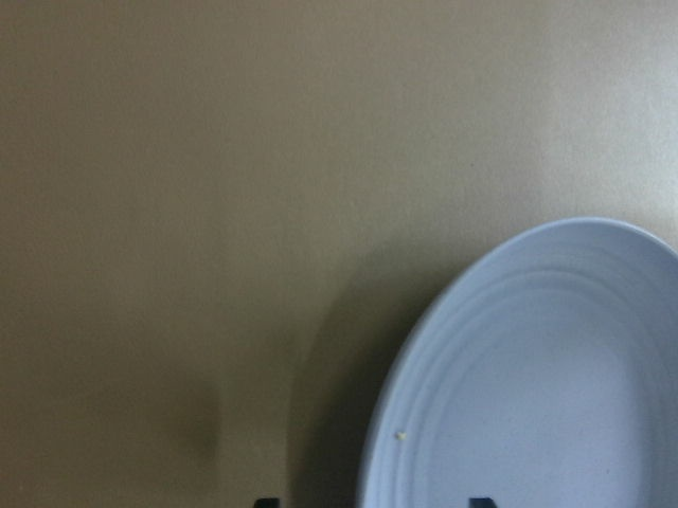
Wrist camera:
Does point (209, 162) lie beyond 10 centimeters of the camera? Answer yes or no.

Yes.

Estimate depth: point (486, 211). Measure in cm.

22.3 centimeters.

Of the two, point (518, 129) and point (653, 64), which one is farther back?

Point (653, 64).

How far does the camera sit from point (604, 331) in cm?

24.3 centimeters.

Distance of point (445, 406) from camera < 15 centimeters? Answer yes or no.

No.

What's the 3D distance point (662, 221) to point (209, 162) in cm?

24.7 centimeters.

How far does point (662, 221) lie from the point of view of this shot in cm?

27.3 centimeters.

